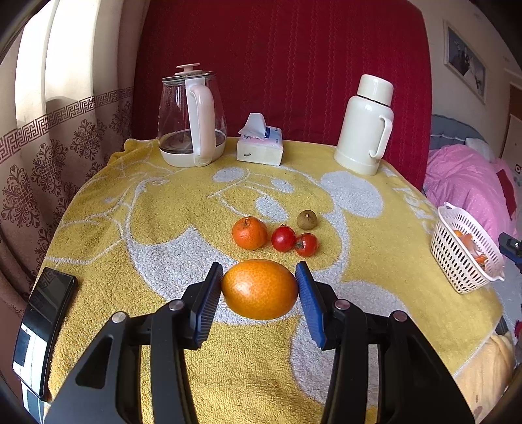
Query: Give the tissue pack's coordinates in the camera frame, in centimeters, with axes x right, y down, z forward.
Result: (0.1, -13.8, 38.2)
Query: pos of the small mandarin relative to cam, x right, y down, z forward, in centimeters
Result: (-1.0, 1.9, 21.4)
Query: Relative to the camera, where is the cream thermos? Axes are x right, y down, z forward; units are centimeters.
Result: (24.0, -19.9, 37.1)
